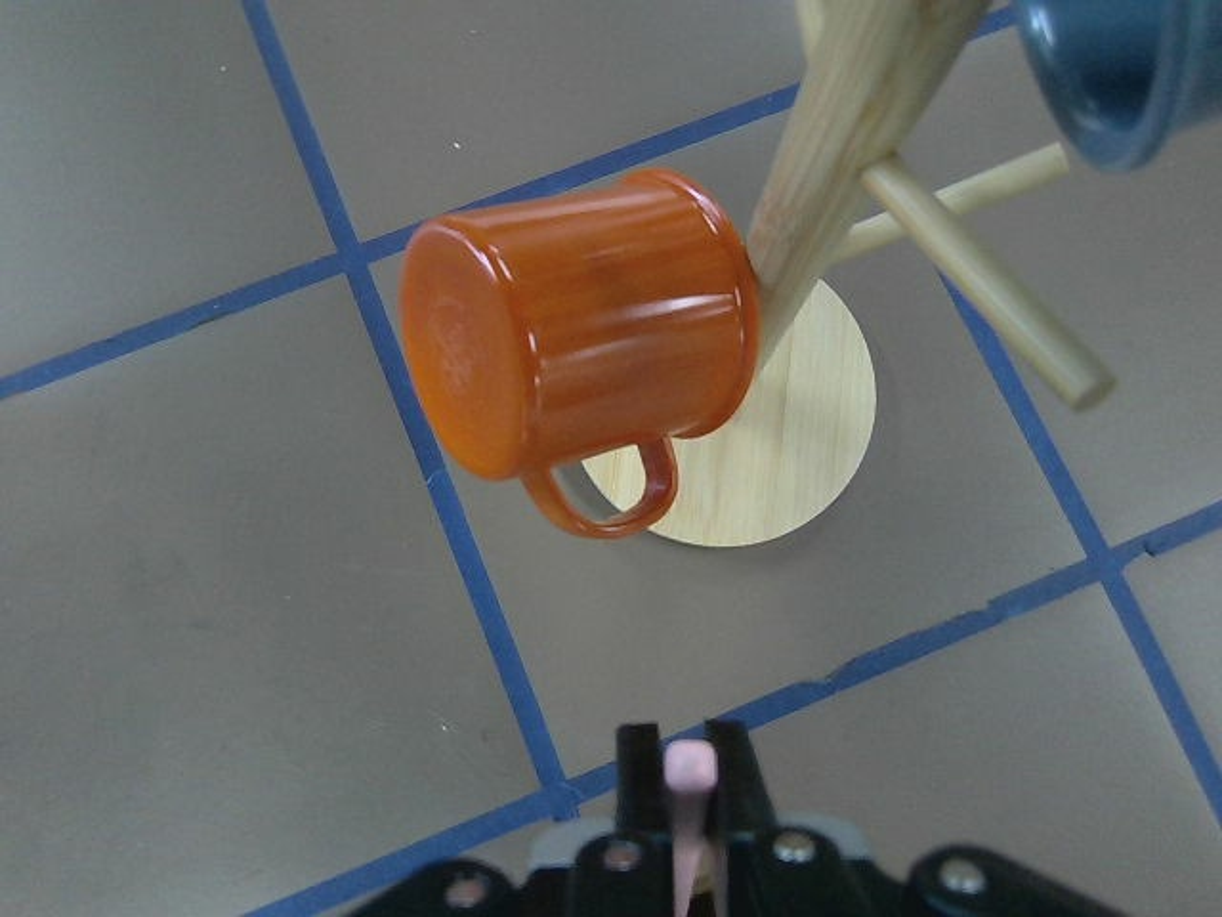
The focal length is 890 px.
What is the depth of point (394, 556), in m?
0.362
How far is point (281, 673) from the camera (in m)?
0.353
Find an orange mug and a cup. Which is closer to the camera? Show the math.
Orange mug: pixel (583, 323), depth ~ 20.3 cm
Cup: pixel (1127, 67), depth ~ 13.2 cm
Comparison: 13.2 < 20.3
Answer: cup
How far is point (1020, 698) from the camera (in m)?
0.353
